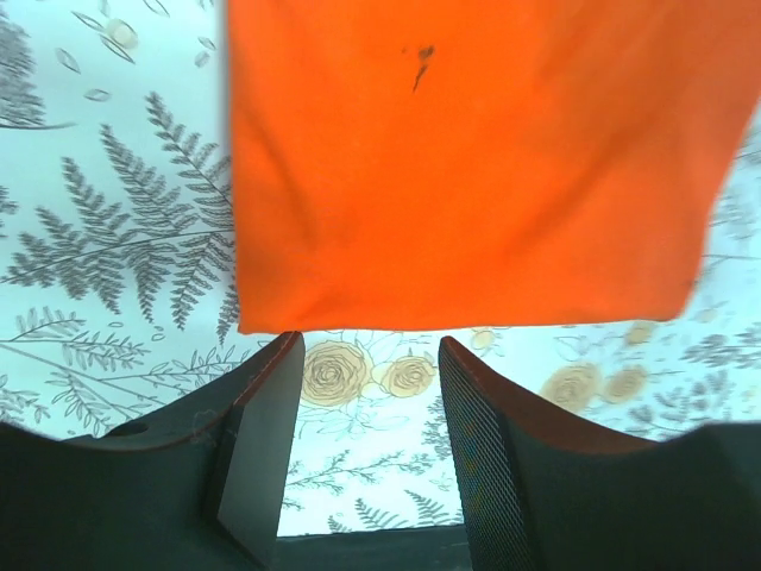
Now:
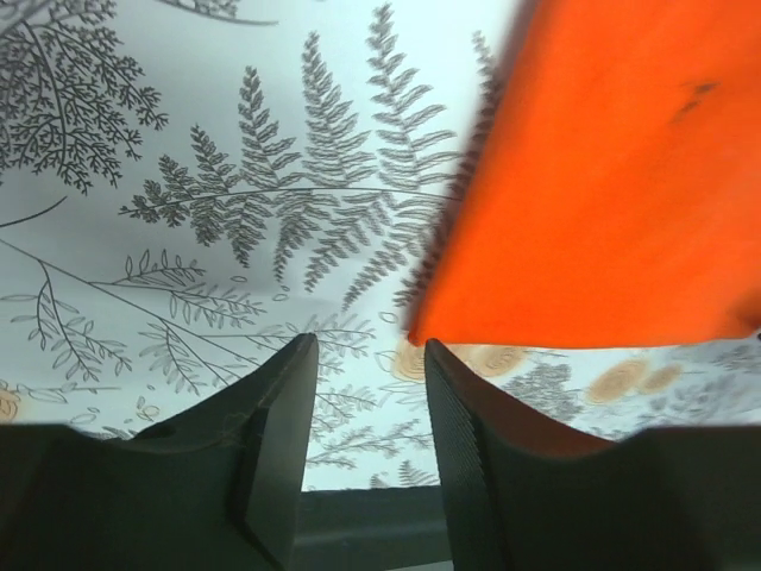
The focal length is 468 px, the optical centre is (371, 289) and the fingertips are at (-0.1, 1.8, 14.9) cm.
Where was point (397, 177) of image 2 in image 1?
[220, 219]
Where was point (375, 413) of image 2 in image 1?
[298, 446]
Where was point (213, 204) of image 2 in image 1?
[72, 264]
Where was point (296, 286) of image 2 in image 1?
[168, 325]
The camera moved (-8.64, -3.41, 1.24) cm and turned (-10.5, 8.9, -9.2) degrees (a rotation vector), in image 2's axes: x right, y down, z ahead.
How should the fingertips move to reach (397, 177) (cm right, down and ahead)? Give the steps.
Same point in image 1: (220, 219)
Lens distortion: small
Corrected for the turn = (220, 219) rotated by (10.5, -8.9, 9.2) degrees = (147, 87)
Shift in x = 147 - 397 = -250 px
Pixels from centre = 147 - 371 = -224 px
Depth = (focal length × move right - pixels from centre × move ahead) / shift = (468 × (-8.64) - (-224) × 1.24) / (-250) = (-4043.52 - (-277.76)) / (-250) = -3765.76 / (-250) = 15.1 cm
Right of the camera = (x - centre x) × depth / focal length = (397 - 371) × 15.1 / 468 = 0.8 cm
Down from the camera = (y - centre y) × depth / focal length = (177 - 289) × 15.1 / 468 = -3.6 cm
Offset = (right, down, depth) - fingertips = (0.8, -3.6, 15.1) - (-0.1, 1.8, 14.9) = (0.9, -5.4, 0.2) cm
Would closing now pinch that exact spot? no
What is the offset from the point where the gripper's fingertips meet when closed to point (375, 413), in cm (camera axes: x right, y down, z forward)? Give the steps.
Same point in image 1: (298, 446)
Lens distortion: small
Corrected for the turn = (298, 446) rotated by (10.5, -8.9, 9.2) degrees = (208, 340)
Shift in x = 208 - 375 = -167 px
Pixels from centre = 208 - 371 = -163 px
Depth = (focal length × move right - pixels from centre × move ahead) / shift = (468 × (-8.64) - (-163) × 1.24) / (-167) = (-4043.52 - (-202.12)) / (-167) = -3841.4 / (-167) = 23.0 cm
Right of the camera = (x - centre x) × depth / focal length = (375 - 371) × 23.0 / 468 = 0.2 cm
Down from the camera = (y - centre y) × depth / focal length = (413 - 289) × 23.0 / 468 = 6.1 cm
Offset = (right, down, depth) - fingertips = (0.2, 6.1, 23.0) - (-0.1, 1.8, 14.9) = (0.3, 4.3, 8.1) cm
Would closing now pinch that exact spot? no
